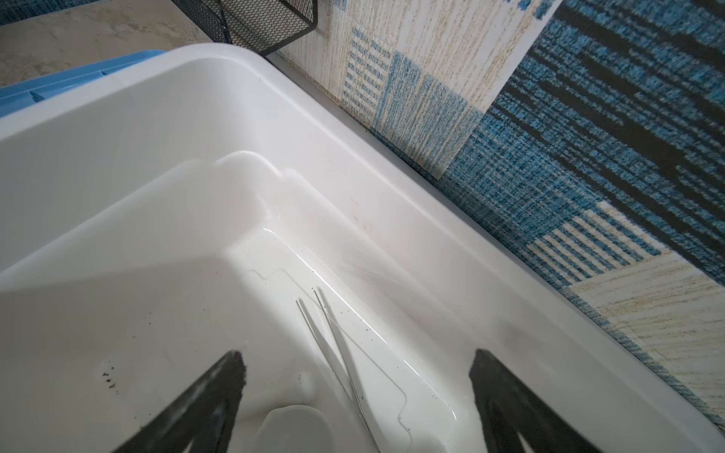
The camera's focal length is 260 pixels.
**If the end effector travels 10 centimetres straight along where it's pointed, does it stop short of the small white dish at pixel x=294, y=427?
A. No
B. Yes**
A.

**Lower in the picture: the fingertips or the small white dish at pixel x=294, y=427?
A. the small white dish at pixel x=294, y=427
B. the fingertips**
A.

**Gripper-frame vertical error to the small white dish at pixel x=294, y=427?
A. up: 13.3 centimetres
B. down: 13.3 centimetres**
B.

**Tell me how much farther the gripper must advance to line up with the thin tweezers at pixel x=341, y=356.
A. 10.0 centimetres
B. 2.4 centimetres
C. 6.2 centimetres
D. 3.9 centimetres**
A.

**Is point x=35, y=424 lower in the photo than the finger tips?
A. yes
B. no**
A.

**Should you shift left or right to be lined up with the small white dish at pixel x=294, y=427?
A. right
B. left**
B.

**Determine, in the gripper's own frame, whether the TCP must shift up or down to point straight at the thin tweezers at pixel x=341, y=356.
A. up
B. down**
B.

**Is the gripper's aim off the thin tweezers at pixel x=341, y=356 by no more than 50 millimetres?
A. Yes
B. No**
B.

